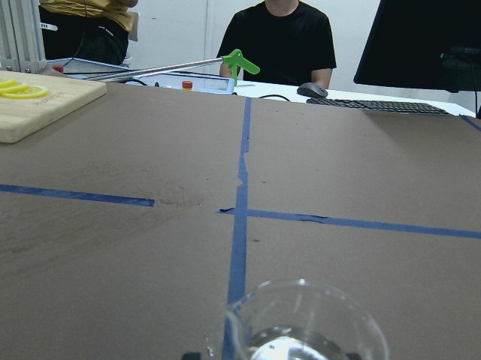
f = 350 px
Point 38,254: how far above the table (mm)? 0 mm
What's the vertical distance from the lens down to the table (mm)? 154 mm
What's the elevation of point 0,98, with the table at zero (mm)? 17 mm
